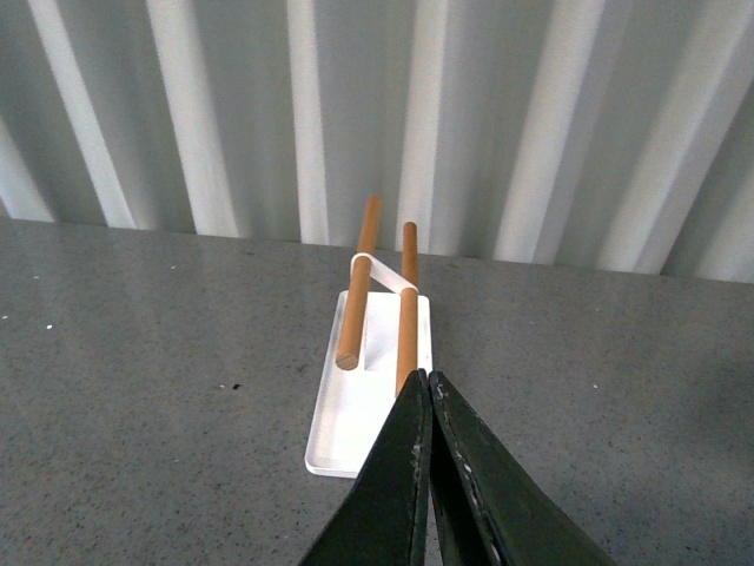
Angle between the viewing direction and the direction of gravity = 57°
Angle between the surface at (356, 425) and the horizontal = 0°
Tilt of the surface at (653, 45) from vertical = 7°
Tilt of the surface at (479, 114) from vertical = 3°
